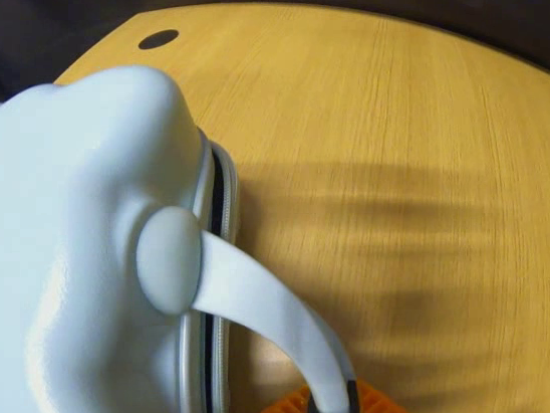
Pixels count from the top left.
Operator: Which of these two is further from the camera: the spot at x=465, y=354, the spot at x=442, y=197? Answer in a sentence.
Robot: For the spot at x=465, y=354 versus the spot at x=442, y=197, the deeper object is the spot at x=442, y=197.
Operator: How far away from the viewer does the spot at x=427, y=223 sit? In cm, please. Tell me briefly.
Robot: The spot at x=427, y=223 is at a depth of 22.2 cm.
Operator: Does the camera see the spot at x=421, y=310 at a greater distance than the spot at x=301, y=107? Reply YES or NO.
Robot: NO
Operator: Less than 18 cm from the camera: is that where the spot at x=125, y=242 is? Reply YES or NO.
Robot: YES
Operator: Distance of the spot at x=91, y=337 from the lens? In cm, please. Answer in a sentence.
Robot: Seen from the camera, the spot at x=91, y=337 lies at a depth of 8.0 cm.
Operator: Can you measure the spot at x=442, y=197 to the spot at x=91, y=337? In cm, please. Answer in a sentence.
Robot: From the spot at x=442, y=197 to the spot at x=91, y=337 it is 24.9 cm.
